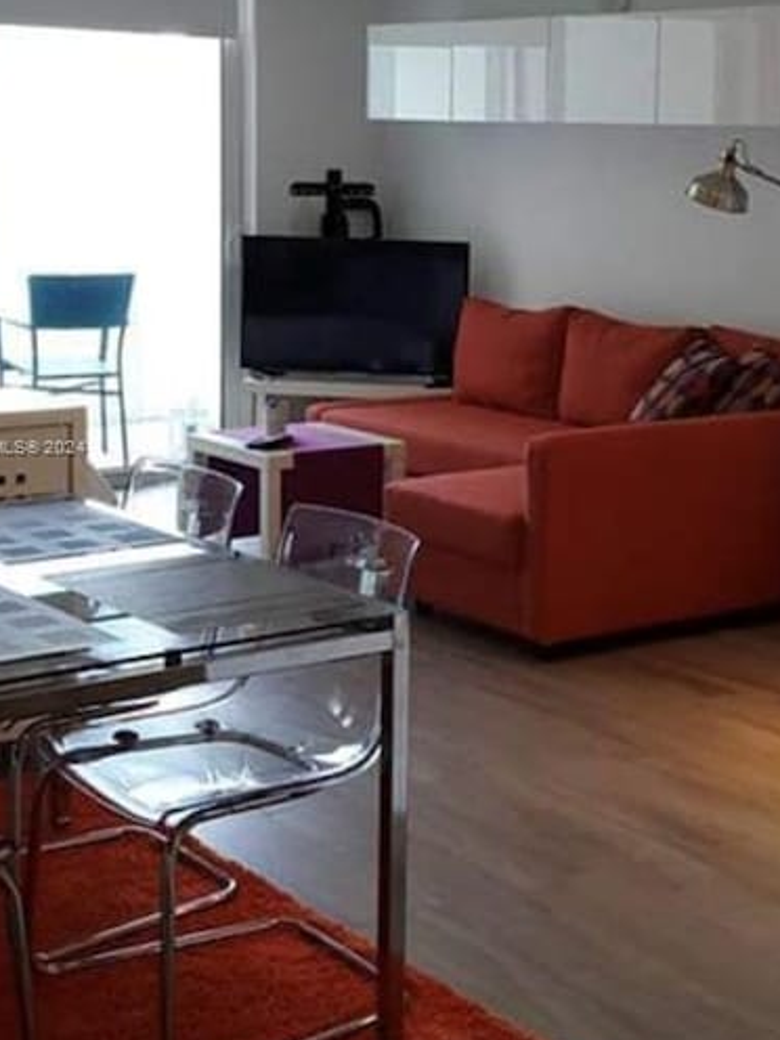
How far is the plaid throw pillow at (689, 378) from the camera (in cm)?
630.9
